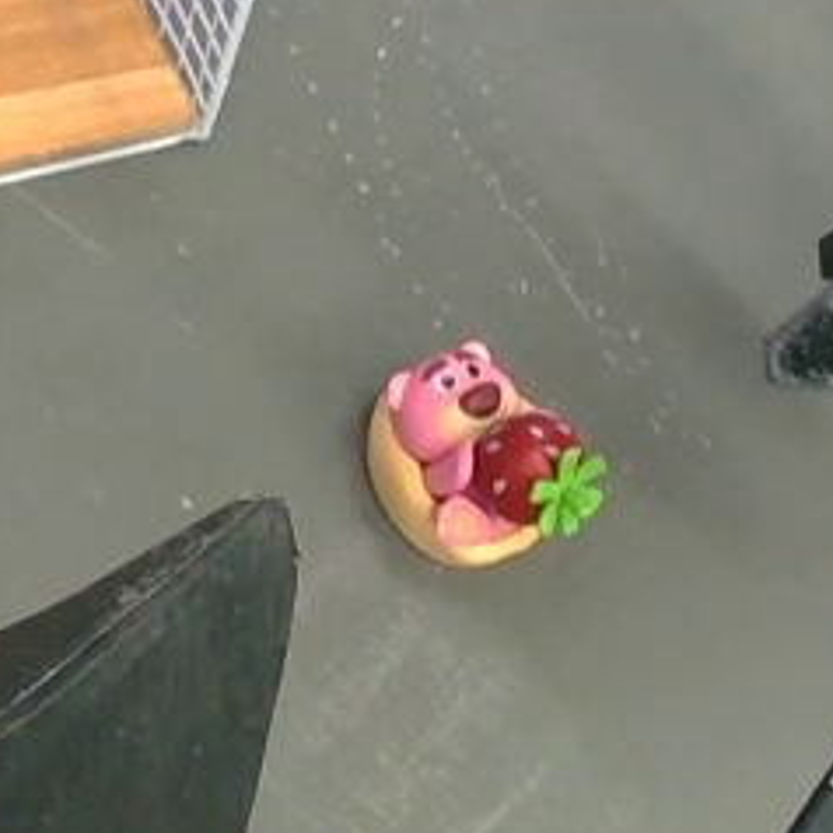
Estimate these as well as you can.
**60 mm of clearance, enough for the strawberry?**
Yes

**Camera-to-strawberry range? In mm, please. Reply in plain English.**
Along the camera's viewing axis, the strawberry is 366 mm out.

